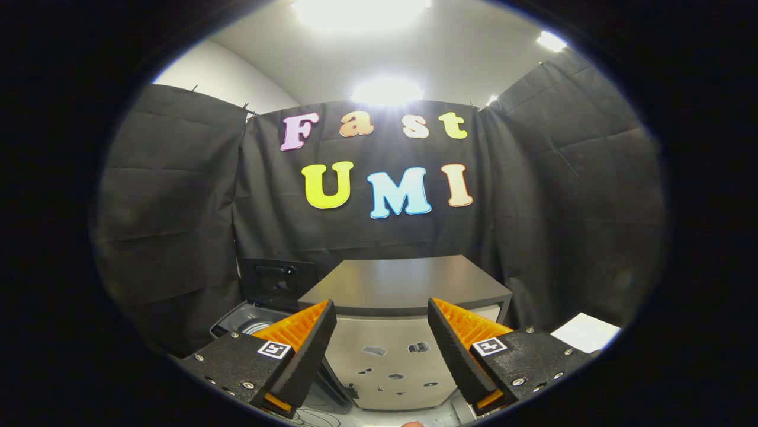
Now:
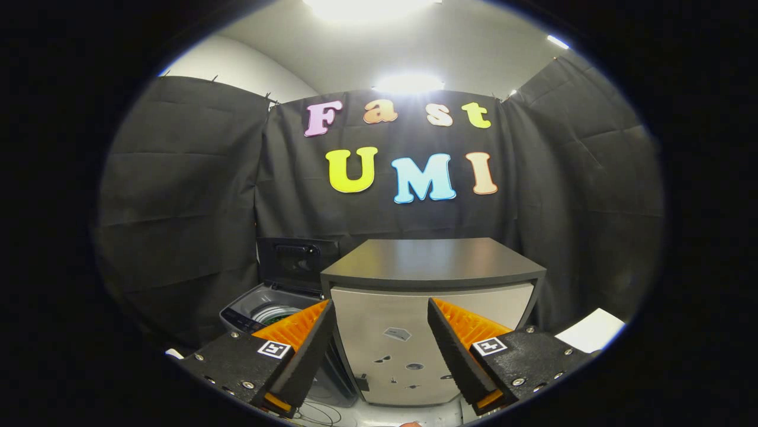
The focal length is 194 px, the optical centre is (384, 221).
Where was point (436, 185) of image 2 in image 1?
[412, 200]
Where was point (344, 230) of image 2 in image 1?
[322, 246]
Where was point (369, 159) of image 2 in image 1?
[345, 174]
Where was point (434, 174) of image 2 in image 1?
[410, 188]
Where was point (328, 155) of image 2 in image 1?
[304, 170]
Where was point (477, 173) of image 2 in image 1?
[452, 185]
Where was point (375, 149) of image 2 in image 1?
[351, 164]
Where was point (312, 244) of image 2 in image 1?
[290, 265]
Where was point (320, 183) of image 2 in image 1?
[297, 199]
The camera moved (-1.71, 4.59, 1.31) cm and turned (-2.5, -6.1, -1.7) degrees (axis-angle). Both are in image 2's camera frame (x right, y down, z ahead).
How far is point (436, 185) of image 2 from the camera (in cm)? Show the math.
Match in image 1: (412, 200)
Lens distortion: small
Without the rotation = (412, 200) rotated by (2.5, 6.1, 1.7) degrees = (434, 192)
Disparity in y = 192 - 185 = 7 px, too small to triangulate
Depth by eye ≈ 103.9 cm
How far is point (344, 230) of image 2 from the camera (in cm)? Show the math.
Match in image 1: (322, 246)
Lens distortion: small
Without the rotation = (322, 246) rotated by (2.5, 6.1, 1.7) degrees = (344, 235)
Disparity in y = 235 - 230 = 5 px, too small to triangulate
Depth by eye ≈ 111.8 cm
